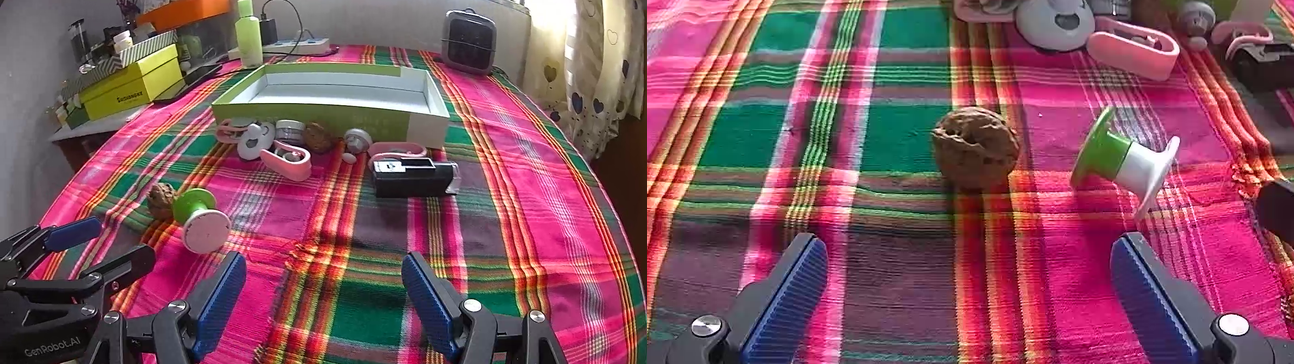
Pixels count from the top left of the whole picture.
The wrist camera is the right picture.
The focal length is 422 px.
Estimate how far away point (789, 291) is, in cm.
8.6
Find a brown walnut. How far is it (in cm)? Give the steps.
Position in the image: (976, 156)
Edge pixels: (932, 149), (1021, 149)
Size in pixels = 1021 - 932 = 89 px
Physical size ≈ 3.1 cm
Depth = focal length * physical size / size in pixels = 422 * 3.1 / 89 = 14.7 cm
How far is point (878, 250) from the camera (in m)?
0.14
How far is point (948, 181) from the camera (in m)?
0.16
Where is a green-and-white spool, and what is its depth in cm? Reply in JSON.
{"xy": [1126, 160], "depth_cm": 13.8}
